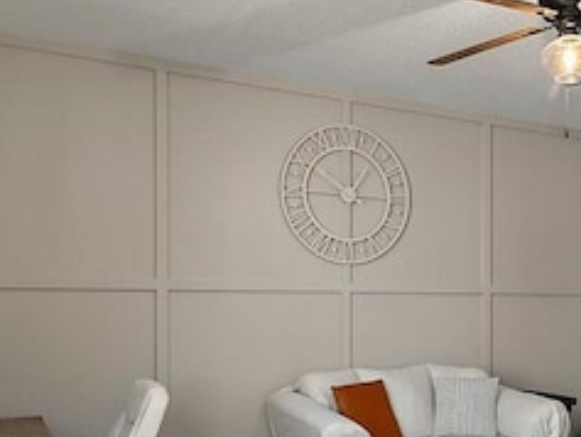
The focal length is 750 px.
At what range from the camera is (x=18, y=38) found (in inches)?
175

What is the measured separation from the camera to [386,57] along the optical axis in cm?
431

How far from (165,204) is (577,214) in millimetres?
3077

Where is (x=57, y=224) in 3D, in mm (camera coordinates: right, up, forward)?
(-1198, -60, 4408)

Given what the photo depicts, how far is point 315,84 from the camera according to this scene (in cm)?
489

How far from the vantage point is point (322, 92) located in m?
4.93

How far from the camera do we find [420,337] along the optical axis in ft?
16.5

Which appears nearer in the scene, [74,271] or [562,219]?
[74,271]

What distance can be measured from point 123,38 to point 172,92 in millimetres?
443

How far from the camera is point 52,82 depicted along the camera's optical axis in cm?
449

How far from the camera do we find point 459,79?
4612 mm

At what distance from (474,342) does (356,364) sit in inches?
36.4

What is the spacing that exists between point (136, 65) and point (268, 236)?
1186 millimetres

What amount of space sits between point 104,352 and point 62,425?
440 millimetres

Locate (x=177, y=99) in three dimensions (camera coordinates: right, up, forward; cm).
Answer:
(-60, 66, 468)

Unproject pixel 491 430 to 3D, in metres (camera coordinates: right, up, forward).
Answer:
(1.24, -1.31, 4.42)

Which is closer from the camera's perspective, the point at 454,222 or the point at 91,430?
the point at 91,430

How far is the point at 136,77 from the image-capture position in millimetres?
4619

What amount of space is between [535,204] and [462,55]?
8.26 ft

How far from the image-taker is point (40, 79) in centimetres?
447

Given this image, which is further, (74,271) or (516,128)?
(516,128)
